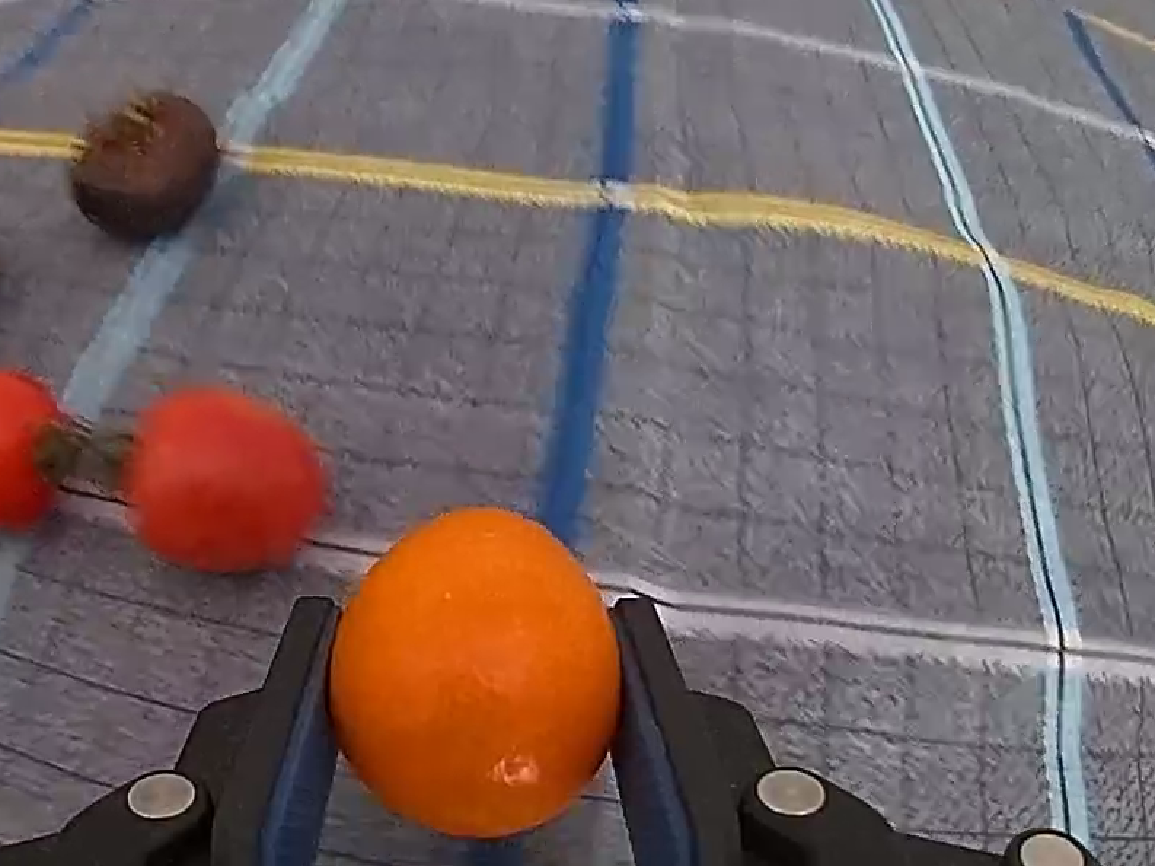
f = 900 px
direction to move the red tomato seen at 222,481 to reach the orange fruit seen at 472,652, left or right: right
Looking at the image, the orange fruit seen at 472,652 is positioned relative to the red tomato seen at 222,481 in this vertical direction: down.
